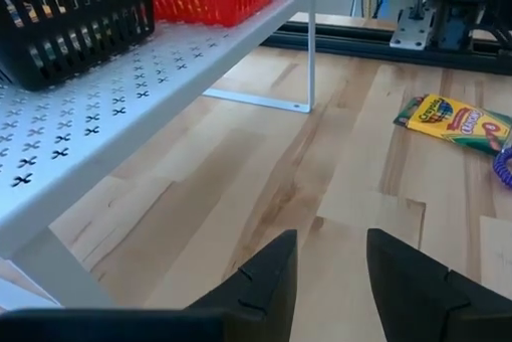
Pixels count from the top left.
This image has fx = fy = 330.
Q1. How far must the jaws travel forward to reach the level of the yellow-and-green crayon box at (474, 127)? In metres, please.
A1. It's 0.247 m.

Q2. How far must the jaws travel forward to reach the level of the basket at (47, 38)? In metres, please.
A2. It's 0.068 m.

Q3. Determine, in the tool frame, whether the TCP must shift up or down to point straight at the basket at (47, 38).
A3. You'd move up.

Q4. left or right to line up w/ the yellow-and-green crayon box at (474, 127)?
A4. I'm going with right.

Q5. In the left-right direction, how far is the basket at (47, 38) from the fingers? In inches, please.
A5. Probably 5.1 in left.

